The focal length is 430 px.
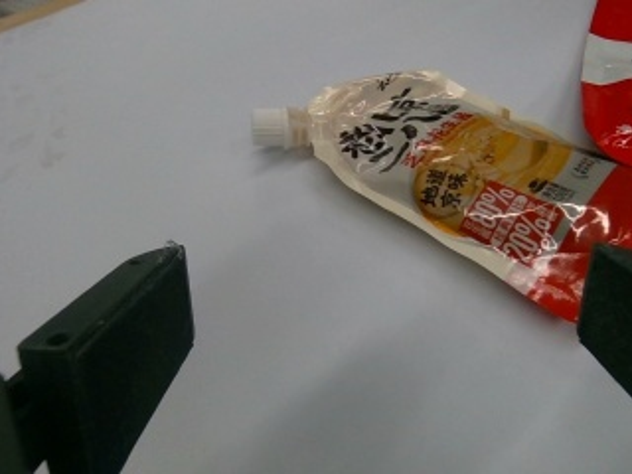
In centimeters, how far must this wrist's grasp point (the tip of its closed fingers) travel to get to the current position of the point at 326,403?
5.6

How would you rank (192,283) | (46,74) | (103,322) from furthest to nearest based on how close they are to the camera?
1. (46,74)
2. (192,283)
3. (103,322)

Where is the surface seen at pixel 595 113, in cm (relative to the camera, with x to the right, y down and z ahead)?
(11.9, -5.3, 17.4)

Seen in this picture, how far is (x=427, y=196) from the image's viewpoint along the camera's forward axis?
168 millimetres

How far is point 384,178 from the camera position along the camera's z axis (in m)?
0.180

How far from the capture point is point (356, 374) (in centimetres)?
14.3

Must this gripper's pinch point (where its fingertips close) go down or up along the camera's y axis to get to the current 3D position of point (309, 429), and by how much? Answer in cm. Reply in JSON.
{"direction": "down", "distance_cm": 5.4}

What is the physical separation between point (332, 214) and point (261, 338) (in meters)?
0.062

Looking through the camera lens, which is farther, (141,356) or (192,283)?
(192,283)

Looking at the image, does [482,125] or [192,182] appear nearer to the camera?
[482,125]

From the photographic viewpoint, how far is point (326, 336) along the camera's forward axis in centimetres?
15.3

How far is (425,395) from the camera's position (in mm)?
135

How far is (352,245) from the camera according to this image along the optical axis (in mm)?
174

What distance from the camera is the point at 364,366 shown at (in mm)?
144

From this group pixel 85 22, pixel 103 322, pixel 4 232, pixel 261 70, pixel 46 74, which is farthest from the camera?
pixel 85 22

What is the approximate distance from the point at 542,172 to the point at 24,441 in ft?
0.544

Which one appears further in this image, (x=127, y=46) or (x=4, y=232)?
(x=127, y=46)

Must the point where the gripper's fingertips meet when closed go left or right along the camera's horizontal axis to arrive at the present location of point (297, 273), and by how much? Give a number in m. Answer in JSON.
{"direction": "left", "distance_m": 0.024}

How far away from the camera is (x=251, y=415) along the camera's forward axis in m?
0.140

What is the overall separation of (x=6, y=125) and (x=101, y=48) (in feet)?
0.279

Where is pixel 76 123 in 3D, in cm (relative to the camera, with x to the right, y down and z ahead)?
(-13.8, -6.6, 25.3)

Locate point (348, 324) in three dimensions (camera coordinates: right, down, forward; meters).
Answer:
(0.012, 0.032, 0.154)

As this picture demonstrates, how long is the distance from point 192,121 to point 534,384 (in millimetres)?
206

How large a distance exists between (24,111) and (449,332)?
276mm

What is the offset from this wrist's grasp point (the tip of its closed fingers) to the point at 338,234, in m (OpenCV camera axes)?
(-0.007, -0.008, 0.067)

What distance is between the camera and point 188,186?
0.208 meters

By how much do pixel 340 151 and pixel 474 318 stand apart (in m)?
0.094
